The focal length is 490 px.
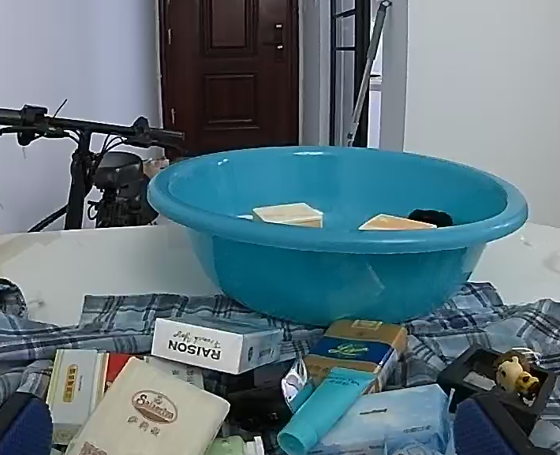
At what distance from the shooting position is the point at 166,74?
13.317 ft

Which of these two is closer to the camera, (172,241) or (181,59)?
(172,241)

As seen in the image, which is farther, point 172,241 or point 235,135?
point 235,135

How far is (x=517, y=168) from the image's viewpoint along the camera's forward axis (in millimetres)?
1722

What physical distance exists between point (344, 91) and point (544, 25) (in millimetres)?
1574

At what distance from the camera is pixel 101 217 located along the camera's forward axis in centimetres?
140.3

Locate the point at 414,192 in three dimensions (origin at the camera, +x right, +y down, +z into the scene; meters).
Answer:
(0.158, -0.042, 0.552)

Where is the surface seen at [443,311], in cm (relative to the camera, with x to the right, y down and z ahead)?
(14.3, 7.1, 40.0)

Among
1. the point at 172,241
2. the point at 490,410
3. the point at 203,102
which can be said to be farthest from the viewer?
the point at 203,102

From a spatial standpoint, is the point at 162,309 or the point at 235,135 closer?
the point at 162,309

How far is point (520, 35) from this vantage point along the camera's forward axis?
5.045 ft

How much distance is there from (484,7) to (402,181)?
4.367 feet

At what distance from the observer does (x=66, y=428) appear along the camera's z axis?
8.63 inches

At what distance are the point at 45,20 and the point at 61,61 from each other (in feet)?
0.697

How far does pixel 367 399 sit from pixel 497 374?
9.5 cm

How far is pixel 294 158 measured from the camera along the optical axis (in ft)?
1.935

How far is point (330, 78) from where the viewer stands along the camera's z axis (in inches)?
127.68

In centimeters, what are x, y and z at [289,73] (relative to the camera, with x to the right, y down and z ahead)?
(8.9, -136.0, 413.8)

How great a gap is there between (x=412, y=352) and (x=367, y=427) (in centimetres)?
11.1

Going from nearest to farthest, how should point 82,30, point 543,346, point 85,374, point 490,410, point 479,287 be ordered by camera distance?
point 490,410
point 85,374
point 543,346
point 479,287
point 82,30

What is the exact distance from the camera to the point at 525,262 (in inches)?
20.06

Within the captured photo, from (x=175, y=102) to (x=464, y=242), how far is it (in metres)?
4.146

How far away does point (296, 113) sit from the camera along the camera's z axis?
427.6 centimetres
